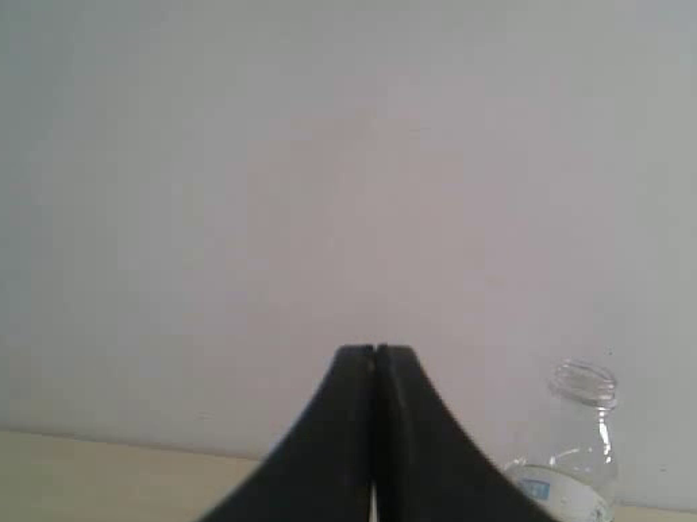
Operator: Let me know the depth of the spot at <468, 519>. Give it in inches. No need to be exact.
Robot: 3 in.
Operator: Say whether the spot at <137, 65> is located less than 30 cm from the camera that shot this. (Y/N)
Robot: N.
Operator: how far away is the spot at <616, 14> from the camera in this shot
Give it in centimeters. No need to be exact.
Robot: 53 cm.
